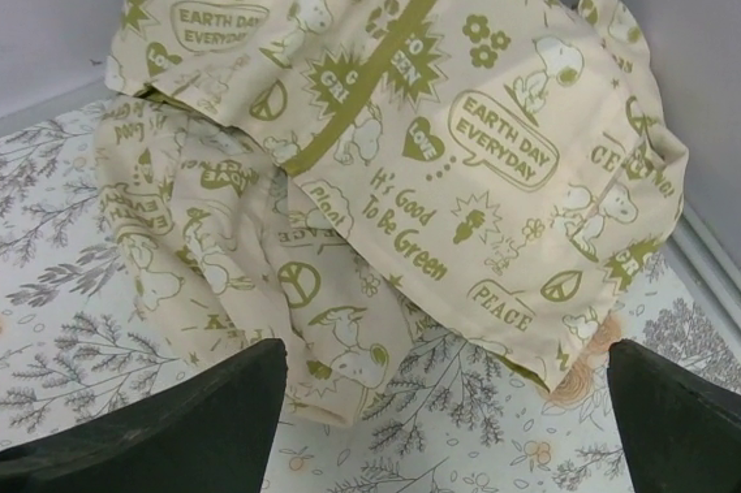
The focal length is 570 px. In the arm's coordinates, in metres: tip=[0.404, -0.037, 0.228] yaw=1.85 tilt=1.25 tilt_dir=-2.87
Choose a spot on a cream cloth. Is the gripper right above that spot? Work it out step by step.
Cream cloth: pixel (449, 103)
Where the gripper would land: (445, 441)
Offset right in the image ≈ 0.002 m
Offset up in the image ≈ 0.193 m
Image right, in the arm's axes = (cos(yaw), sin(yaw)) = (cos(1.85), sin(1.85)) = (-0.276, 0.961)
Image up, in the arm's axes = (-sin(yaw), cos(yaw)) = (-0.961, -0.276)
Move = offset right × image right + offset up × image up = 0.002 × (-0.276, 0.961) + 0.193 × (-0.961, -0.276) = (-0.186, -0.051) m
Goal = tip + move = (0.404, -0.037) + (-0.186, -0.051) = (0.218, -0.088) m
Length of the move = √((-0.186)² + (-0.051)²) = 0.193 m
Lined up (within 0.02 m)? 0.193 ≥ 0.02, so no
